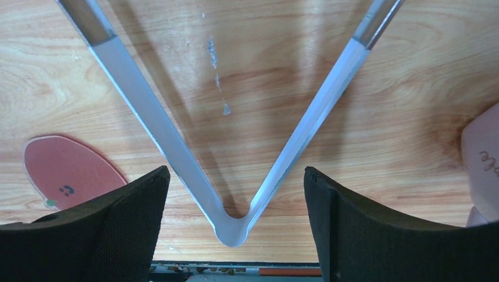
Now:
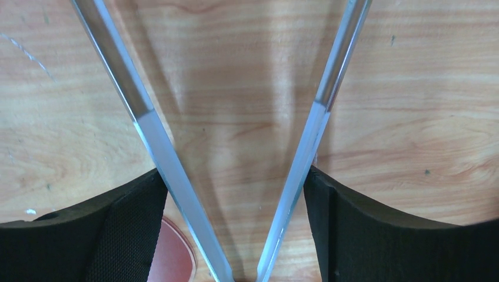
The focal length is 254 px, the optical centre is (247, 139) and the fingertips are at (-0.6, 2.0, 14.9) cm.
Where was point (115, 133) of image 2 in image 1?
[18, 63]
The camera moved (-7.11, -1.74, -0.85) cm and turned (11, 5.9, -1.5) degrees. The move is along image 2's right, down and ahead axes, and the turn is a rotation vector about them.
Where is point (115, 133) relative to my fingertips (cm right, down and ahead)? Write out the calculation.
Match in image 1: (18, 63)
Lens distortion: small
With the camera's turn undone = (18, 63) rotated by (-11, -5.9, 1.5) degrees = (-21, 102)
Shift in x = -21 - 115 = -136 px
Pixels from centre = -21 - 247 = -268 px
Depth = (focal length × move right - pixels from centre × move ahead) / shift = (254 × (-7.11) - (-268) × (-0.85)) / (-136) = (-1805.94 - 227.8) / (-136) = -2033.74 / (-136) = 15.0 cm
Right of the camera = (x - centre x) × depth / focal length = (115 - 247) × 15.0 / 254 = -7.8 cm
Down from the camera = (y - centre y) × depth / focal length = (133 - 139) × 15.0 / 254 = -0.4 cm
Offset = (right, down, depth) - fingertips = (-7.8, -0.4, 15.0) - (-0.6, 2.0, 14.9) = (-7.2, -2.4, 0.1) cm
Is that point where the fingertips would close? no
